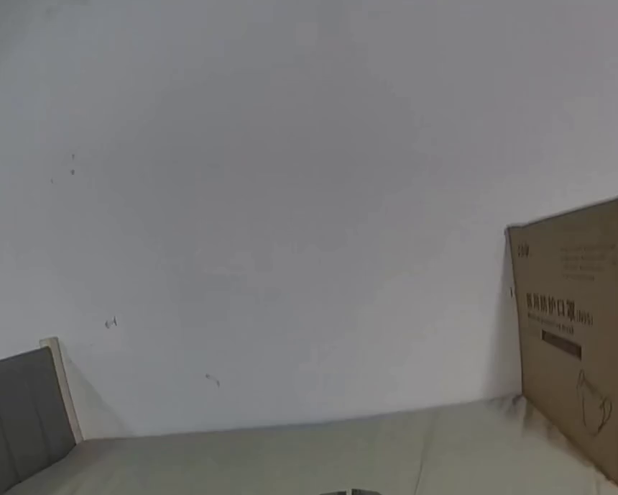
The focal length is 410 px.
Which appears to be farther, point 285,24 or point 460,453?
point 285,24

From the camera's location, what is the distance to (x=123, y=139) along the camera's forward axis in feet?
4.20

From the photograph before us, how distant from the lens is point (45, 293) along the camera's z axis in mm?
1298

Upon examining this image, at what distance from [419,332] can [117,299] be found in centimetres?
95.7

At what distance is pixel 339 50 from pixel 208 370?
105.6 centimetres

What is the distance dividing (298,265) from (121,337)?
2.104 ft

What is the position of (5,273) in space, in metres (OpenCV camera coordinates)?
(-1.198, 0.042, 1.338)

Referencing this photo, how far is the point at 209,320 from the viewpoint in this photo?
1.19 meters

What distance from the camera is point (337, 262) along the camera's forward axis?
1.15 m

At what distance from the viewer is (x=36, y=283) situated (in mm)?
1308

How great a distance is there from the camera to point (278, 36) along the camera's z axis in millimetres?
1220

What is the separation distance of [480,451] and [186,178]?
3.613ft

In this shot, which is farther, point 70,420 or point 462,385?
point 70,420

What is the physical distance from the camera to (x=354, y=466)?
2.576ft

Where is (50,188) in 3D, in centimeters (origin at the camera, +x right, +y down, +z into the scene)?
(-94.2, -25.5, 132.0)

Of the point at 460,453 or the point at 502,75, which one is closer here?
the point at 460,453

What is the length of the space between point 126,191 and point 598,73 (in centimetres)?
157.5

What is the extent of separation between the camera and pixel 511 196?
42.67 inches

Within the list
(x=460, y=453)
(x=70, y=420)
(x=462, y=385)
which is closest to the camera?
(x=460, y=453)

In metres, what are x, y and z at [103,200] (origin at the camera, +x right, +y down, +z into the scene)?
(-0.690, -0.181, 1.277)

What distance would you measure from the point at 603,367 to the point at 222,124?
1.18m

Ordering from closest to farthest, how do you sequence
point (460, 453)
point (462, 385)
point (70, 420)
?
point (460, 453) < point (462, 385) < point (70, 420)

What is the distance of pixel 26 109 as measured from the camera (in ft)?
4.50
